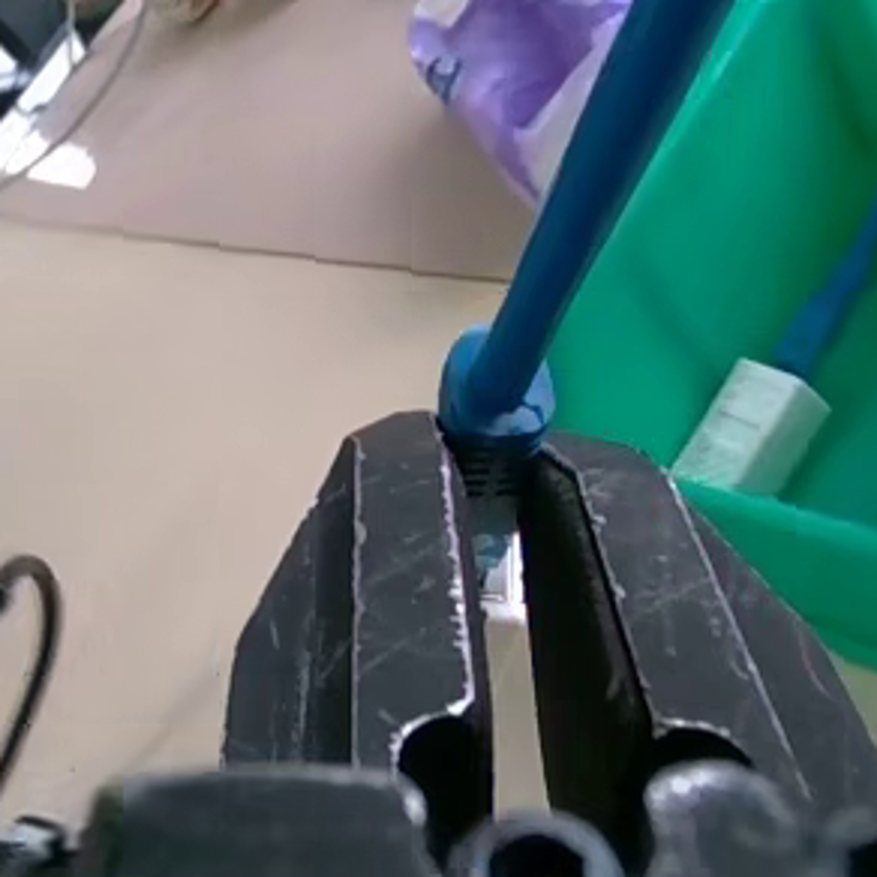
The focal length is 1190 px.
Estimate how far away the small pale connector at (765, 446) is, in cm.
27.2
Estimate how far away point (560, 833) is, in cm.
6.1
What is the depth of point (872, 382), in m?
0.278
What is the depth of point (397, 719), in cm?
6.3
